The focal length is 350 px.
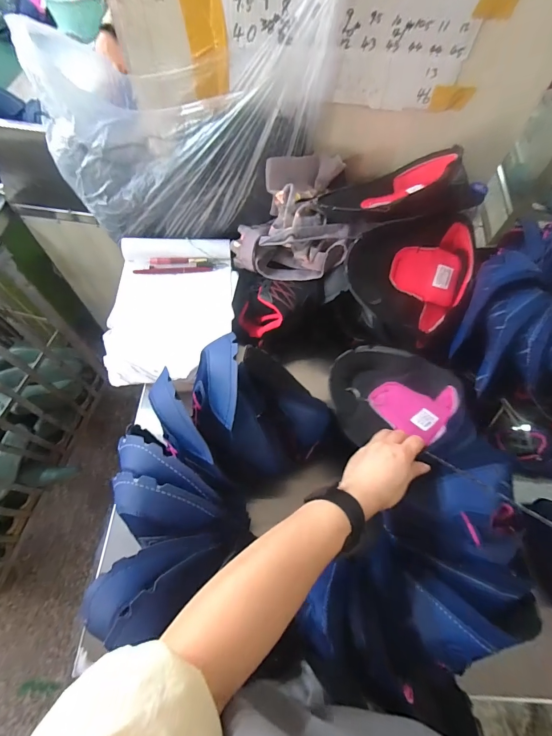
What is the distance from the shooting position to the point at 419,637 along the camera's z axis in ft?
1.14

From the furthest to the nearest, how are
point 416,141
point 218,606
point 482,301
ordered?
point 416,141
point 482,301
point 218,606

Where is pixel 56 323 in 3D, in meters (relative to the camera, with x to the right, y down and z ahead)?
(-0.617, -0.126, 0.974)

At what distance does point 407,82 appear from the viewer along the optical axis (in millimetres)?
533

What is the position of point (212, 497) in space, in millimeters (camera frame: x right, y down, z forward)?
(-73, 149, 400)

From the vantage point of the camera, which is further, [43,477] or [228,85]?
[43,477]

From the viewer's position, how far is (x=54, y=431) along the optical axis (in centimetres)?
108.7

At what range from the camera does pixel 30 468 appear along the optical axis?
3.405 feet

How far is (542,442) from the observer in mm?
529

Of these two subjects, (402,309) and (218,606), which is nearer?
(218,606)

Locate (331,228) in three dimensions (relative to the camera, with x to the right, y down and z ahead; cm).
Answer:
(9.2, -23.0, 57.2)

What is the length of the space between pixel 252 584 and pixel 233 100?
614mm

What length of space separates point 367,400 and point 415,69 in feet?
1.64

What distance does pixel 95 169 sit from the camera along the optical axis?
0.56 m

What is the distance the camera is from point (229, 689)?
0.24 metres

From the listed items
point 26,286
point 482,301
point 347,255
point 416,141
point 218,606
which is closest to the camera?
point 218,606

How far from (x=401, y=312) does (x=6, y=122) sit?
3.068 ft

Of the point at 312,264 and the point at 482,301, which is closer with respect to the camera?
the point at 482,301

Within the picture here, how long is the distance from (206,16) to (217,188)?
0.21m

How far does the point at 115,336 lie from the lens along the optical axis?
570 mm

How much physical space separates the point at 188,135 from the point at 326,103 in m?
0.23

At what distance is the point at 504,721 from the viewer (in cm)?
101.1

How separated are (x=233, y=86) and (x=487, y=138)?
1.410 feet
